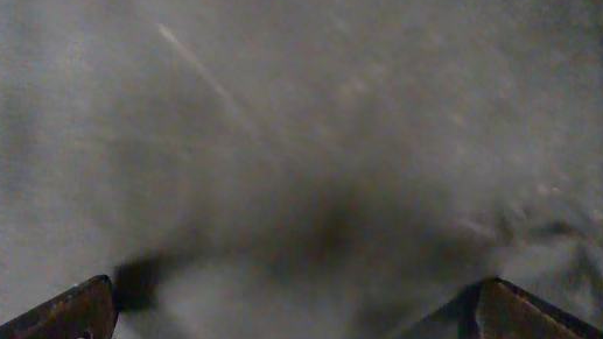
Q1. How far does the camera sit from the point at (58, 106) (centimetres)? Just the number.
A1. 10.1

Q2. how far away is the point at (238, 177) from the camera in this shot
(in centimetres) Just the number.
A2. 10.0

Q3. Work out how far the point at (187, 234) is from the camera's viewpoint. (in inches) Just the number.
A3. 4.0

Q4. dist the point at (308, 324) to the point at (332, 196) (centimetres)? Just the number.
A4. 3.5

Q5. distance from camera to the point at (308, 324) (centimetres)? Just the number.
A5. 10.2

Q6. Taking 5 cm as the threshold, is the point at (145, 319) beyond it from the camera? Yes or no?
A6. Yes.

